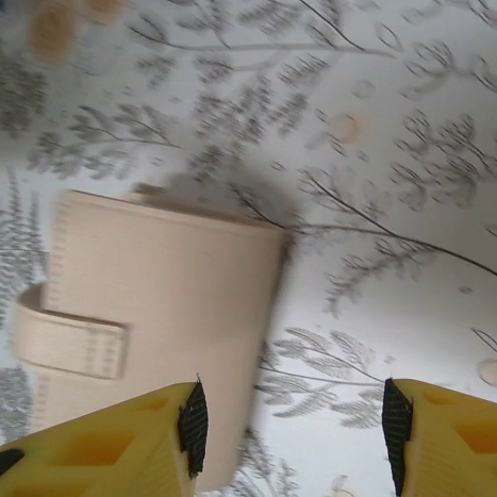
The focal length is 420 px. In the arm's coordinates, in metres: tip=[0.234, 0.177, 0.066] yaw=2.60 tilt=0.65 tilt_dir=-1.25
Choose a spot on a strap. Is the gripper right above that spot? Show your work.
Strap: pixel (54, 342)
Where the gripper would land: (373, 340)
Gap right in the image ≈ -0.088 m
Gap up in the image ≈ 0.003 m
Image right, in the arm's axes = (cos(yaw), sin(yaw)) = (cos(2.60), sin(2.60)) = (-0.857, 0.516)
Image up, in the arm's axes = (-sin(yaw), cos(yaw)) = (-0.516, -0.857)
Move = gap right × image right + gap up × image up = -0.088 × (-0.857, 0.516) + 0.003 × (-0.516, -0.857) = (0.074, -0.048) m
New position = tip + move = (0.234, 0.177) + (0.074, -0.048) = (0.308, 0.129) m
Length of the move = √(0.074² + (-0.048)²) = 0.088 m
Lined up (within 0.02 m)? 0.088 ≥ 0.02, so no
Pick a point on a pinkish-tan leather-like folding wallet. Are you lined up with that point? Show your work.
Pinkish-tan leather-like folding wallet: pixel (155, 299)
Where the gripper would land: (373, 340)
Gap right in the image ≈ -0.059 m
Gap up in the image ≈ 0.016 m
Image right, in the arm's axes = (cos(yaw), sin(yaw)) = (cos(2.60), sin(2.60)) = (-0.857, 0.516)
Image up, in the arm's axes = (-sin(yaw), cos(yaw)) = (-0.516, -0.857)
Move = gap right × image right + gap up × image up = -0.059 × (-0.857, 0.516) + 0.016 × (-0.516, -0.857) = (0.042, -0.044) m
New position = tip + move = (0.234, 0.177) + (0.042, -0.044) = (0.276, 0.133) m
Length of the move = √(0.042² + (-0.044)²) = 0.061 m
Lined up (within 0.02 m)? 0.061 ≥ 0.02, so no
